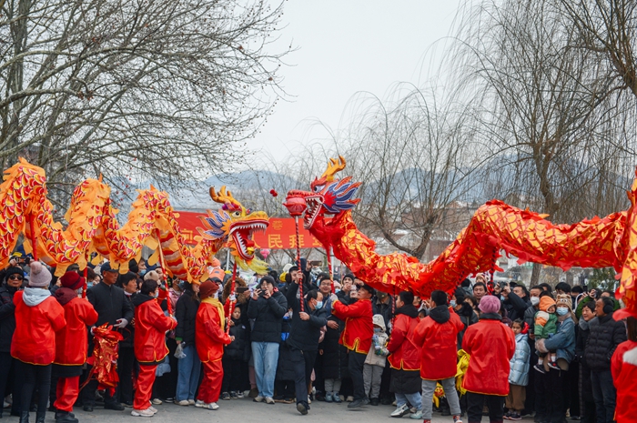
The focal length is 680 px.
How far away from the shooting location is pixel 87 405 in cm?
830

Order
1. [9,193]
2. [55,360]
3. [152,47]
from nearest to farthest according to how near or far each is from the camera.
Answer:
[9,193], [55,360], [152,47]

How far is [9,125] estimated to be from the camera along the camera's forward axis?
10.9 metres

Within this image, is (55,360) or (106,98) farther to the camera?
(106,98)

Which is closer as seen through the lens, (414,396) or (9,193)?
(9,193)

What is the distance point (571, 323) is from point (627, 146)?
7.90 feet

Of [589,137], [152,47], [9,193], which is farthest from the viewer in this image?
[152,47]

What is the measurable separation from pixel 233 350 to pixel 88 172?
472 centimetres

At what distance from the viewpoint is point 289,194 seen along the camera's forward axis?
26.3ft

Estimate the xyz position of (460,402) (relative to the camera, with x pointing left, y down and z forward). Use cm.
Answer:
(-207, 278, 985)

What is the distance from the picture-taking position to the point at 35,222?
625 cm

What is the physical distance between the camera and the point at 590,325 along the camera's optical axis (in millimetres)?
8539

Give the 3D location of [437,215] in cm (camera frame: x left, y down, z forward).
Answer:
(-288, 9, 1641)

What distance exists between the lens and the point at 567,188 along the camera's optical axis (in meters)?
9.69

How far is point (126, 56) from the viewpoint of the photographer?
10820 mm

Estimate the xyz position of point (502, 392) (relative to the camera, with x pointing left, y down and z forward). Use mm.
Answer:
(-2011, 1976, 7379)

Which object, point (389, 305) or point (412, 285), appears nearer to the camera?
point (412, 285)

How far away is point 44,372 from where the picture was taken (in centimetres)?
703

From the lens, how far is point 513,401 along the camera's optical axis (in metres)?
9.48

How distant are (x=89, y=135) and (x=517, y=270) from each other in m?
32.3

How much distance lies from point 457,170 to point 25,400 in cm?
1078

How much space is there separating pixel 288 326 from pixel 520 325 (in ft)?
10.9

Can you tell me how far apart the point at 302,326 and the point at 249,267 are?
120cm
